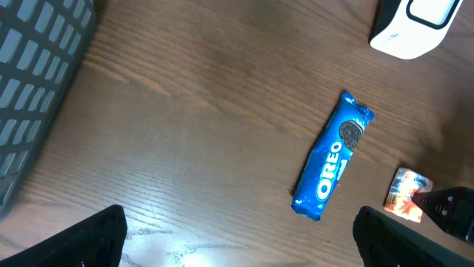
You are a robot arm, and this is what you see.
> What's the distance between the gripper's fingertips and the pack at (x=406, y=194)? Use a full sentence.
The gap between the jaw tips and the pack at (x=406, y=194) is about 39.8 cm.
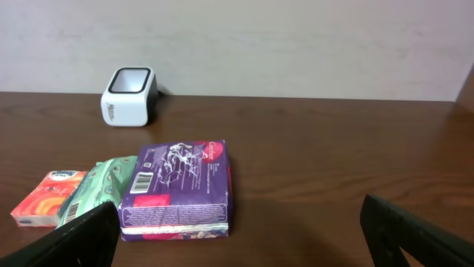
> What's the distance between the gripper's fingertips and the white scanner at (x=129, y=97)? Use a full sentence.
The gap between the jaw tips and the white scanner at (x=129, y=97) is about 41.6 cm.
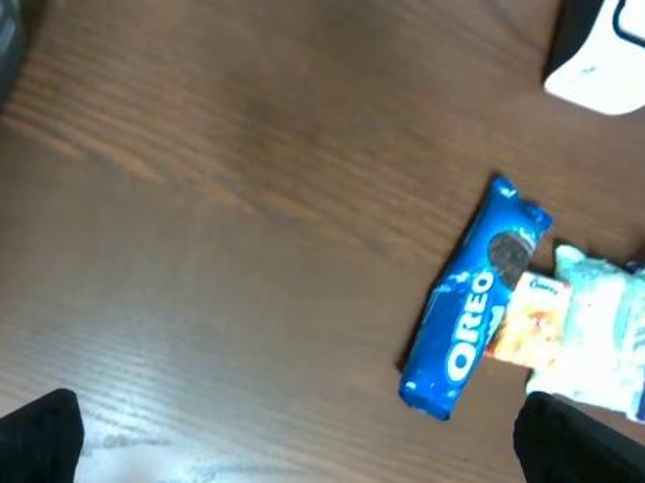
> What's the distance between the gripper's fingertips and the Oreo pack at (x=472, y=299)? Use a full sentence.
The gap between the jaw tips and the Oreo pack at (x=472, y=299) is about 28.8 cm.
